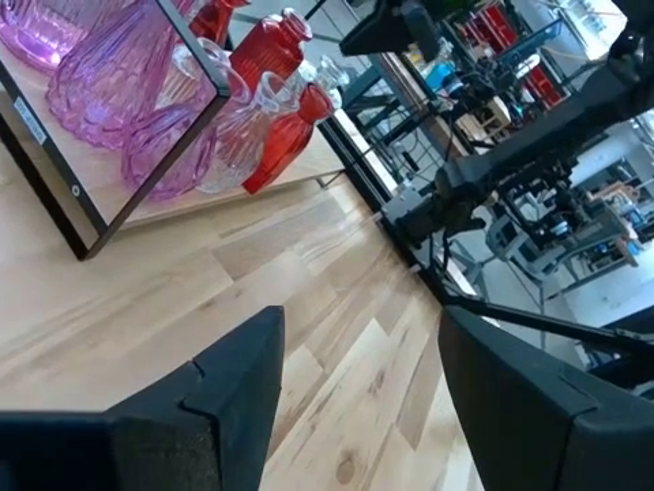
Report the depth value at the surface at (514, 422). From the lens, the surface at (514, 422) is about 0.072 meters away.
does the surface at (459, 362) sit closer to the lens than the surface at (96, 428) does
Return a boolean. False
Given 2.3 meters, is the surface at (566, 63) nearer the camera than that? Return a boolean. False
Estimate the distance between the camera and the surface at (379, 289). Seen from the camera, the surface at (379, 289) lies at a depth of 0.623 meters.
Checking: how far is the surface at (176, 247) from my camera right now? The camera sees the surface at (176, 247) at a depth of 0.394 meters.
